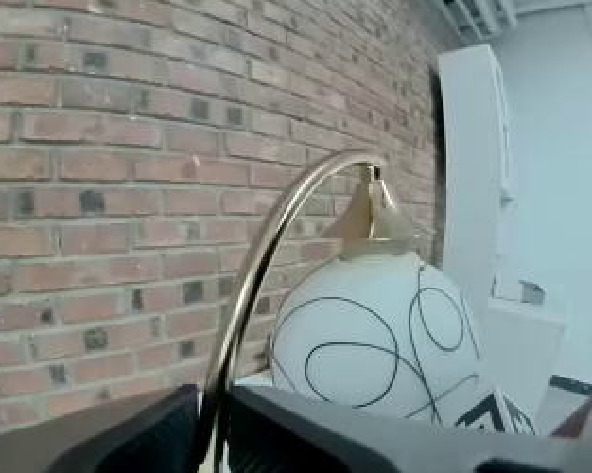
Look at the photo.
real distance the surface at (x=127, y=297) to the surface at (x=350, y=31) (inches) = 38.9
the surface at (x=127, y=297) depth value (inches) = 16.2
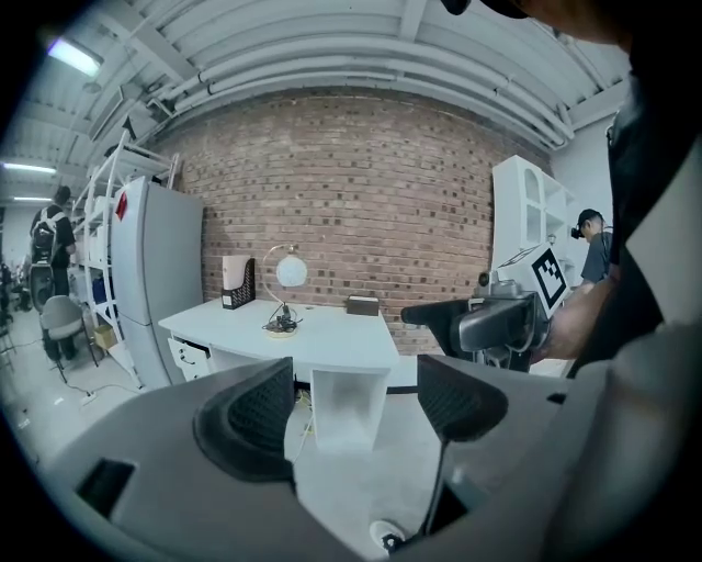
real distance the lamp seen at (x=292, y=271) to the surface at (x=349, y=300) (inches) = 18.1
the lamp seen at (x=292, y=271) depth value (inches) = 25.0
